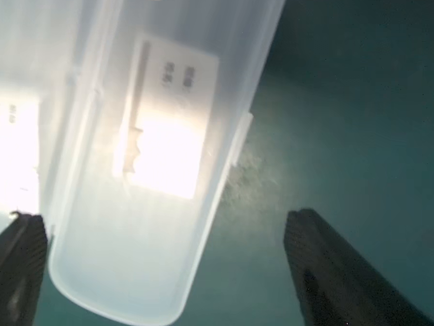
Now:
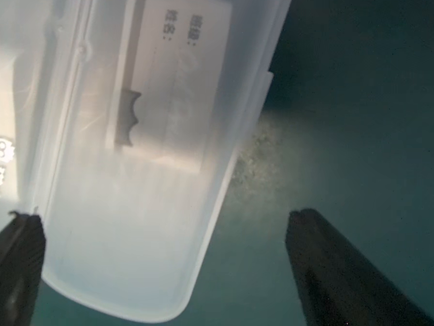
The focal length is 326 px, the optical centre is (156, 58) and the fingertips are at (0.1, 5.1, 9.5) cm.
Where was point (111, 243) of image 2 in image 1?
[117, 256]
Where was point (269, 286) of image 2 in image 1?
[256, 296]
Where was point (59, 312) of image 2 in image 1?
[68, 318]
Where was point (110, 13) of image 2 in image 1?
[119, 64]
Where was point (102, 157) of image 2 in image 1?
[110, 183]
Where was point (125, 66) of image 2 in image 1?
[131, 108]
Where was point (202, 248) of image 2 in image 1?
[196, 261]
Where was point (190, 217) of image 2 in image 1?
[184, 234]
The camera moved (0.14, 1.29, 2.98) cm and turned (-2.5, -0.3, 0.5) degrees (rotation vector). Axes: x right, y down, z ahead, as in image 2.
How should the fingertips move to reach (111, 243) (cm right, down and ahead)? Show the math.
Match in image 1: (117, 256)
Lens distortion: small
With the camera's turn undone = (117, 256) rotated by (2.5, 0.3, -0.5) degrees = (121, 237)
Shift in x = 121 − 111 = 10 px
Pixels from centre = 121 − 156 = -35 px
Depth = (focal length × move right − pixels from centre × move ahead) ÷ shift = (326 × 0.14 − (-35) × 2.98) ÷ 10 = (45.64 − (-104.3)) ÷ 10 = 149.94 ÷ 10 = 15.0 cm
Right of the camera ≈ -2.1 cm
Down from the camera ≈ 7.9 cm
From the fingertips = (right, down, depth) − fingertips = (-2.1, 7.9, 15.0) − (0.1, 5.1, 9.5) = (-2.2, 2.8, 5.5) cm
Between the fingers? no
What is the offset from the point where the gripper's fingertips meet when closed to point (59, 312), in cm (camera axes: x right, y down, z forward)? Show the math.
Match in image 1: (68, 318)
Lens distortion: small, but non-square pixels can throw off triangulation
Estimated depth ≈ 17.0 cm
Right of the camera ≈ -5.1 cm
Down from the camera ≈ 12.4 cm
From the fingertips = (right, down, depth) − fingertips = (-5.1, 12.4, 17.0) − (0.1, 5.1, 9.5) = (-5.2, 7.3, 7.5) cm
Between the fingers? no
